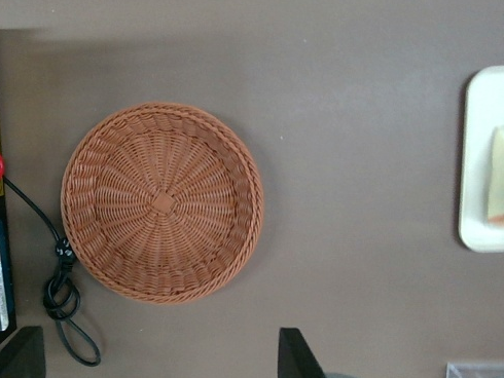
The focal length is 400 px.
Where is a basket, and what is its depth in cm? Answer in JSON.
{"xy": [163, 205], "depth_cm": 61.1}
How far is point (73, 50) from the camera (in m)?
0.599
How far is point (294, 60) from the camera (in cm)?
57.9
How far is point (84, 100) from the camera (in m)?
0.609
